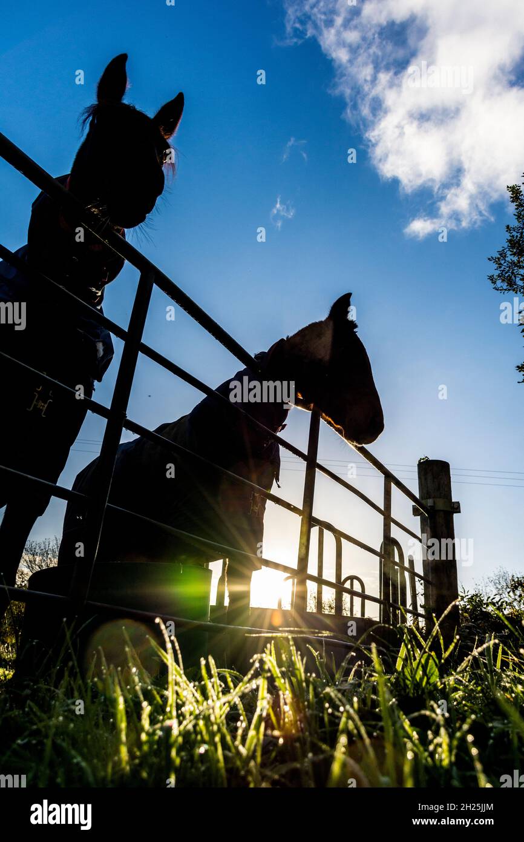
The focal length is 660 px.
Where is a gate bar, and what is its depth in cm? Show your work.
Location: (112, 438)
Opposite edges: (77, 603), (147, 272)
Span in pixels = √((147 - 77)² + (603 - 272)²) = 338 px
True span ≈ 86.4 cm
Depth = focal length · true span / span in pixels = 660 · 86.4 / 338 = 168.7 cm
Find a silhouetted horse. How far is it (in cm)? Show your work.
Location: (235, 449)
Opposite edges: (58, 563), (362, 346)
Span in pixels = √((362 - 58)² + (563 - 346)²) = 374 px
True span ≈ 188.0 cm
Depth = focal length · true span / span in pixels = 660 · 188.0 / 374 = 331.8 cm
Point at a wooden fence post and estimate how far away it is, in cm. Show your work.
Location: (439, 543)
Opposite edges: (434, 459), (448, 641)
Span in pixels = √((448 - 434)² + (641 - 459)²) = 183 px
True span ≈ 111.0 cm
Depth = focal length · true span / span in pixels = 660 · 111.0 / 183 = 400.3 cm
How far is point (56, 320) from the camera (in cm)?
213.3
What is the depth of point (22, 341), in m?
2.082
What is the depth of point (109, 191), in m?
1.731
